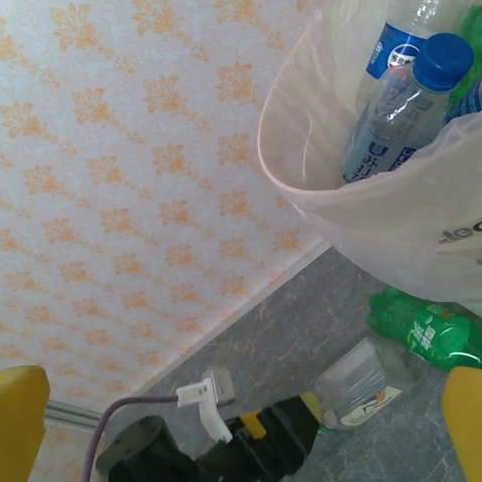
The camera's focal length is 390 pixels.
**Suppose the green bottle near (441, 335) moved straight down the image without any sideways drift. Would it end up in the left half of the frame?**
no

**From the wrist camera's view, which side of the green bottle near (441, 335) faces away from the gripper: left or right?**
right

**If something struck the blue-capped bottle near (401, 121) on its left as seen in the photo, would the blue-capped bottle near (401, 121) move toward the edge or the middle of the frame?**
the edge

